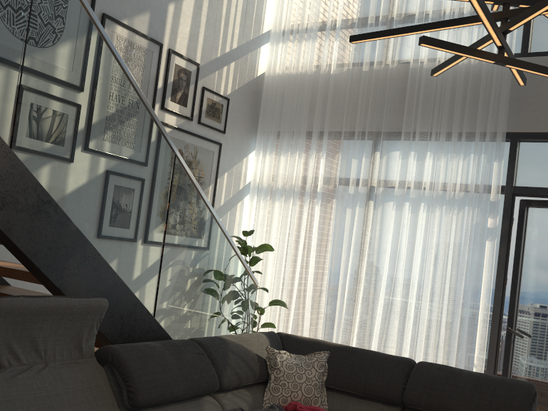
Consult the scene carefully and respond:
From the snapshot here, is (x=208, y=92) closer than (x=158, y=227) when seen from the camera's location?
No

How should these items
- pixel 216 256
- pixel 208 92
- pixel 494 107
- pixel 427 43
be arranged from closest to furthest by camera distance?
pixel 427 43, pixel 216 256, pixel 494 107, pixel 208 92

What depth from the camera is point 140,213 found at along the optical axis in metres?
3.27

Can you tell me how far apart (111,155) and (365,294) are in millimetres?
3012

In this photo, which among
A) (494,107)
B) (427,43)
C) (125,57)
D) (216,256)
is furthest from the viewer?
(494,107)

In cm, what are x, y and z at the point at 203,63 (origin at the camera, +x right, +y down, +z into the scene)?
(-61, -124, 552)

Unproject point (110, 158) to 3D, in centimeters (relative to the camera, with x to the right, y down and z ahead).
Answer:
(-80, -23, 306)

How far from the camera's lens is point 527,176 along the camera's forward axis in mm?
5223

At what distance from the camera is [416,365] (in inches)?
144

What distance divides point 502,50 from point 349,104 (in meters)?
3.66

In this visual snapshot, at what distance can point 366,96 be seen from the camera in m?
5.82

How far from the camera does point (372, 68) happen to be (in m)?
5.82

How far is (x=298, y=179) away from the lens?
5.87m

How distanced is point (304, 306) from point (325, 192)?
1.07 m

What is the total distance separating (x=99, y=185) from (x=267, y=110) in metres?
3.34

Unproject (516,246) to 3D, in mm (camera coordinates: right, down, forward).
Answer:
(2012, 338, 5330)

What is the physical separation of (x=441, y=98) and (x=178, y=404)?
352cm

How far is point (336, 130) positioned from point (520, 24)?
3.77m

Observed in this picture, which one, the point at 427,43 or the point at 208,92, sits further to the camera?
the point at 208,92

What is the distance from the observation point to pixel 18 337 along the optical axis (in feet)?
8.10

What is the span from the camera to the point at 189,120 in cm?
540

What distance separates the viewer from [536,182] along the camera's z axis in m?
5.18
